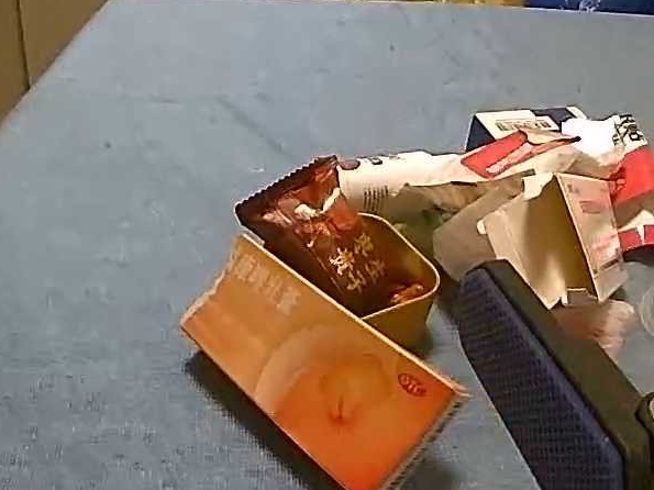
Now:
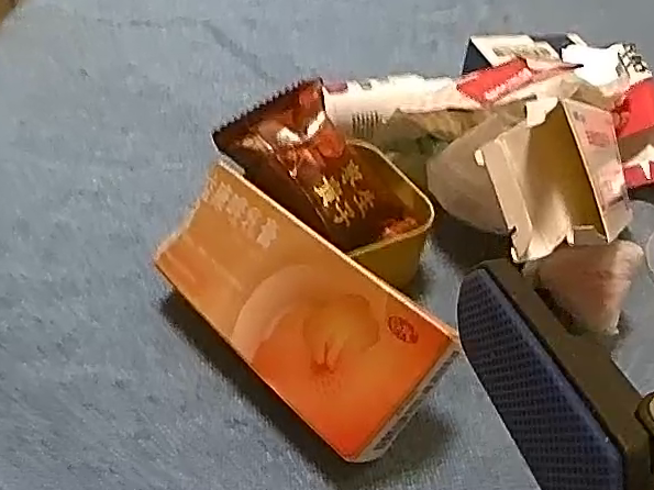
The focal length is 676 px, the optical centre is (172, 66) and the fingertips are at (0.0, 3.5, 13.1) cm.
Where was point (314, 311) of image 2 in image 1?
[330, 369]
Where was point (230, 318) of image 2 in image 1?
[252, 376]
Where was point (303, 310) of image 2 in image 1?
[320, 368]
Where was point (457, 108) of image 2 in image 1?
[461, 181]
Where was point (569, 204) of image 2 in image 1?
[564, 269]
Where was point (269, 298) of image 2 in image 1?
[289, 357]
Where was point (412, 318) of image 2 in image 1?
[420, 374]
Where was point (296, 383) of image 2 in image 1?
[314, 434]
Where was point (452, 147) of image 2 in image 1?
[456, 218]
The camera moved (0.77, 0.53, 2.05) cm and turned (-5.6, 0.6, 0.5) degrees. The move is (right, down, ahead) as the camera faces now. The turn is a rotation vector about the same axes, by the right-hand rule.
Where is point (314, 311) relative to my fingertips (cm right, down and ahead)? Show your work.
Match in image 1: (330, 369)
Lens distortion: too large to triangulate
Depth ≈ 18.7 cm
Right of the camera ≈ 4.2 cm
Down from the camera ≈ 7.2 cm
From the fingertips = (right, down, depth) - fingertips = (4.2, 7.2, 18.7) - (0.0, 3.5, 13.1) = (4.2, 3.7, 5.6) cm
Between the fingers? no
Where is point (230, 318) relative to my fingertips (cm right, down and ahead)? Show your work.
Match in image 1: (252, 376)
Lens distortion: too large to triangulate
Depth ≈ 20.4 cm
Right of the camera ≈ 1.8 cm
Down from the camera ≈ 8.0 cm
From the fingertips = (right, down, depth) - fingertips = (1.8, 8.0, 20.4) - (0.0, 3.5, 13.1) = (1.8, 4.5, 7.3) cm
Between the fingers? no
